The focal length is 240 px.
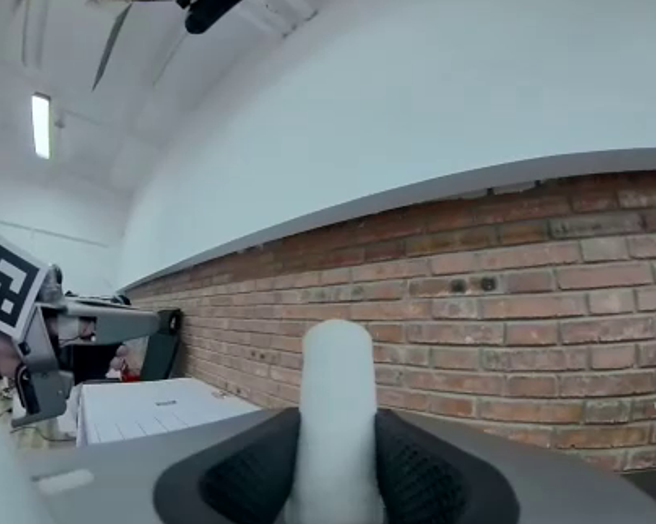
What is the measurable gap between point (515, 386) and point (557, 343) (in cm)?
13.0

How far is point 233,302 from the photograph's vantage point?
109.4 cm

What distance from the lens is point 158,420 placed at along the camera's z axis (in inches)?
23.63

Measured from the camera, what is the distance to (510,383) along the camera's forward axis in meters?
0.407

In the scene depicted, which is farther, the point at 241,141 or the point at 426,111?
the point at 241,141

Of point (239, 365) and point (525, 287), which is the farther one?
point (239, 365)

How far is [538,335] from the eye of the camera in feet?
1.314

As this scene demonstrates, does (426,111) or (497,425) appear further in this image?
(426,111)

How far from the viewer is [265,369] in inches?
34.22

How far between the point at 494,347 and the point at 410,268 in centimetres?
28.4

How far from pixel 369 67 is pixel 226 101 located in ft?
3.867

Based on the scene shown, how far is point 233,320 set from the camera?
3.495 ft

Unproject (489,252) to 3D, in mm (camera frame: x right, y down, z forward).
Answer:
(376, -30, 508)

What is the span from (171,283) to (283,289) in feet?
4.286

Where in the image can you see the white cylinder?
[338,367]

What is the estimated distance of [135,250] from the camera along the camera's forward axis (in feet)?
7.510

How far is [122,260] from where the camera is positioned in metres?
2.880

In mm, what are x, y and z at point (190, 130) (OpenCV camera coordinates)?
(-1158, -1134, 1836)
